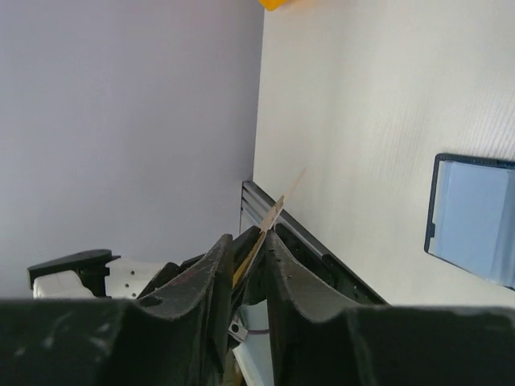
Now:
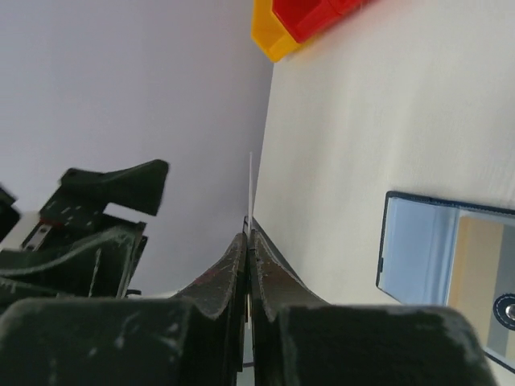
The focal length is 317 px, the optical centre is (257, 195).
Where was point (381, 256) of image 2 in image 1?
[430, 222]
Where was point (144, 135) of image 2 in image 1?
[127, 107]
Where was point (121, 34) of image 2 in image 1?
out of view
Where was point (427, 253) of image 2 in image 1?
[496, 218]
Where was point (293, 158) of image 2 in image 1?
[302, 120]
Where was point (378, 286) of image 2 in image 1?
[428, 251]
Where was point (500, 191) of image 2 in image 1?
out of view
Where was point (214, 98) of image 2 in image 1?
[199, 57]
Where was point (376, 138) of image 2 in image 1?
[418, 96]
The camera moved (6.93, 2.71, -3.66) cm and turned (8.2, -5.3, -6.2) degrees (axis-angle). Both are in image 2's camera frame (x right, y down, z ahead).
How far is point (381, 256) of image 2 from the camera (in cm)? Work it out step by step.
In image 1: (430, 222)
Lens distortion: small
With the camera's turn undone = (430, 222) rotated by (-8.2, 5.3, 6.2) degrees = (469, 294)
Parallax in x = 469 - 381 = 88 px
Pixels from centre = 469 - 257 = 212 px
Depth = (focal length * move right - pixels from centre * move ahead) / parallax = (317 * 6.93 - 212 * (-3.66)) / 88 = (2196.81 - (-775.92)) / 88 = 2972.73 / 88 = 33.8 cm
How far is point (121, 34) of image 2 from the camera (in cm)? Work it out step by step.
In image 1: out of view, so can't triangulate
Depth: about 64.7 cm
